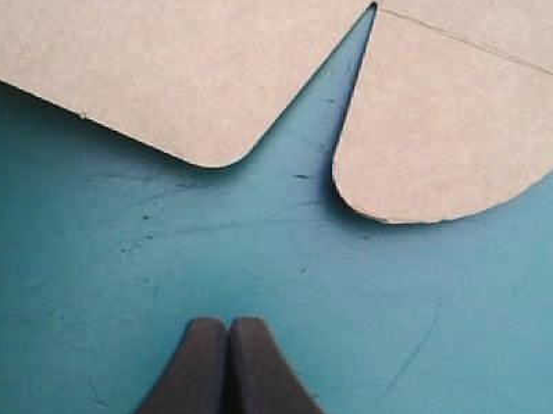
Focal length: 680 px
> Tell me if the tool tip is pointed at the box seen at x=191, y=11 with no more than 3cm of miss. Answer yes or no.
No
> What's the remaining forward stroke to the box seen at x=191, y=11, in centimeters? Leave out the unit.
18.4
